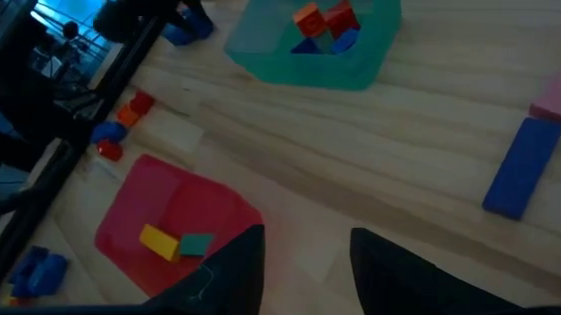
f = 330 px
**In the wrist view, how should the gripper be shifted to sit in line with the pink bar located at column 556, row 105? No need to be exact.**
Right 0.19 metres / up 0.03 metres

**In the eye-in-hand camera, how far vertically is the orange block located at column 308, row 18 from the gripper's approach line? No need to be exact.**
Up 0.10 metres

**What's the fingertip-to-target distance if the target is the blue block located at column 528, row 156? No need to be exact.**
0.22 metres

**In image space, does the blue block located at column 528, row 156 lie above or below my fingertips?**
Above

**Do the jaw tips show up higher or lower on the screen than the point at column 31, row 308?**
Higher

